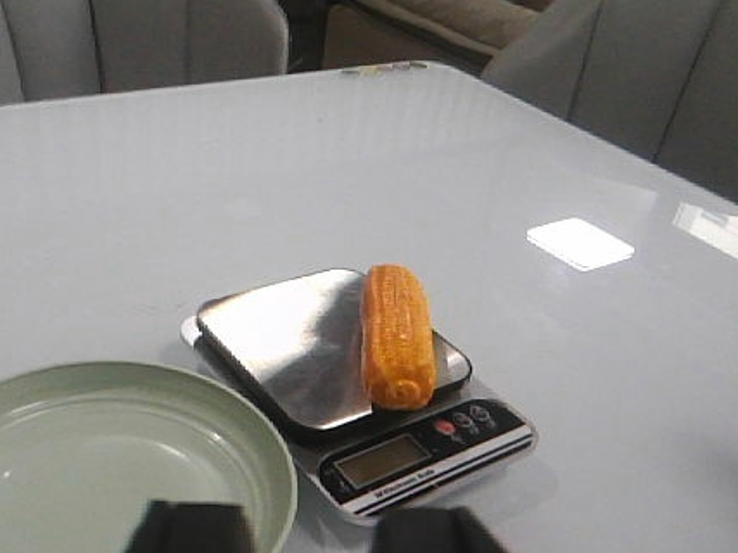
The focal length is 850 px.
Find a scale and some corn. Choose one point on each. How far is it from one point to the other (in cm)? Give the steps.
Scale: pixel (284, 341), depth ≈ 52.5 cm
Corn: pixel (398, 356), depth ≈ 46.3 cm
Gap in the image plane ≈ 6.6 cm
Depth gap = 52.5 - 46.3 = 6.2 cm
Straight-line distance = √(gap in the image plane² + depth gap²) = √(6.6² + 6.2²) = 9.1 cm
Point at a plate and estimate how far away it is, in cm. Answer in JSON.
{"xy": [18, 496], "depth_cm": 43.8}
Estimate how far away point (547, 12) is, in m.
1.114
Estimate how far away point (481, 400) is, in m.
0.526
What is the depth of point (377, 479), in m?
0.458
